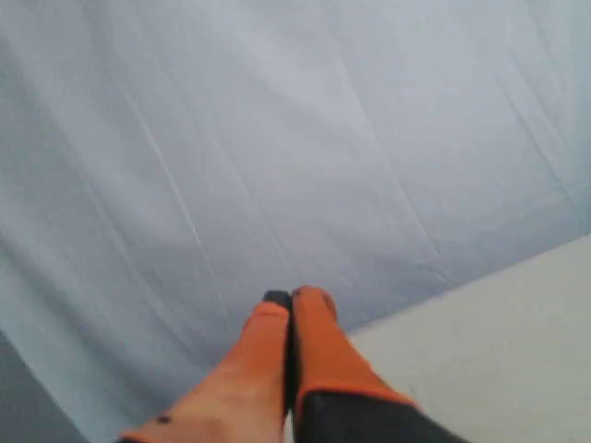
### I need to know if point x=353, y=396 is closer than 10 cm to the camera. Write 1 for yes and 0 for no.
1

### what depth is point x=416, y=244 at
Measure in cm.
That's 79.4 cm.

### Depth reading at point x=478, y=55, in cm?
I'd estimate 69.8 cm.

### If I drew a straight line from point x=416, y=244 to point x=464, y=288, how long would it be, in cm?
About 14.0 cm apart.

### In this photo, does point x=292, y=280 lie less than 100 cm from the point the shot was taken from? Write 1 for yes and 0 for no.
1

